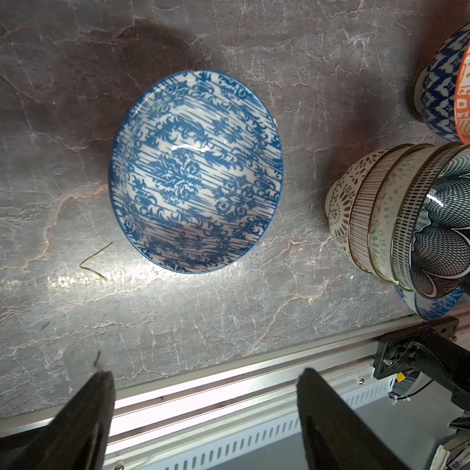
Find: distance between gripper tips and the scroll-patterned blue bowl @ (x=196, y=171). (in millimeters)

152 mm

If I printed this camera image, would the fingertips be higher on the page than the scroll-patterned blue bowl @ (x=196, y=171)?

no

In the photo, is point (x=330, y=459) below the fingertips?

yes

